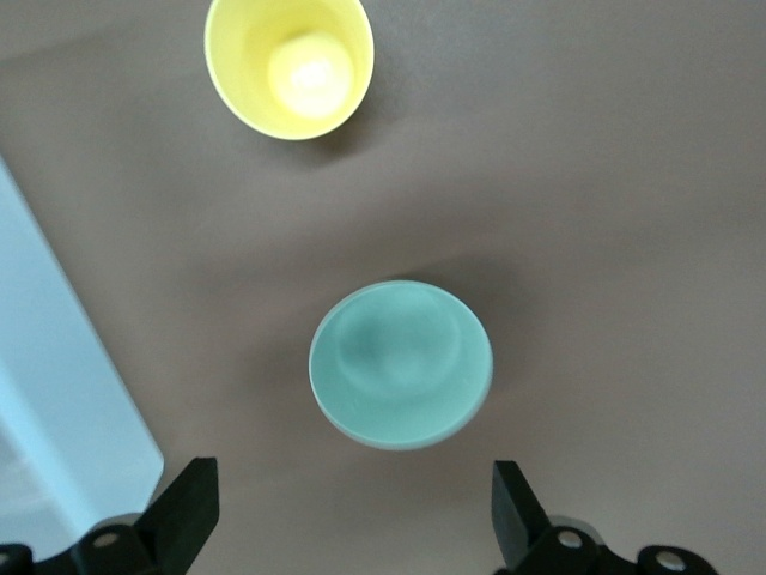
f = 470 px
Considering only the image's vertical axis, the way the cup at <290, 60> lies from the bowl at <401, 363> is up.
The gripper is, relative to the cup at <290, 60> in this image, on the right.
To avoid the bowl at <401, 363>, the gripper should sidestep left.
